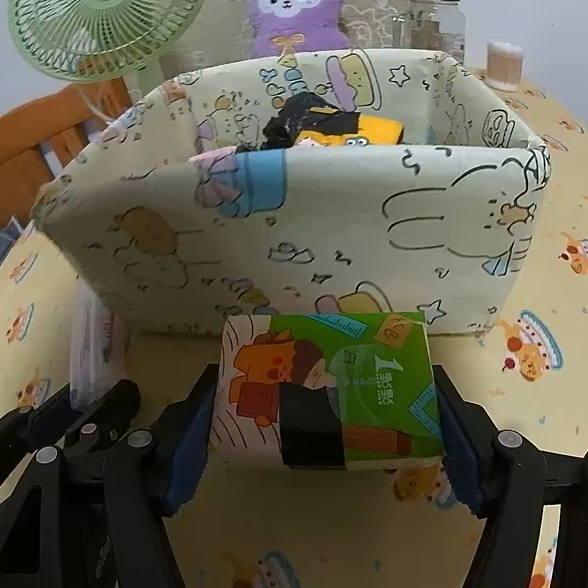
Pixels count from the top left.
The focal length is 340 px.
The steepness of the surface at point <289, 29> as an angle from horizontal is 69°.
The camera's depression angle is 50°.
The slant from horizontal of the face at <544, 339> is 0°.
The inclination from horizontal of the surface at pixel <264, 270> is 90°.
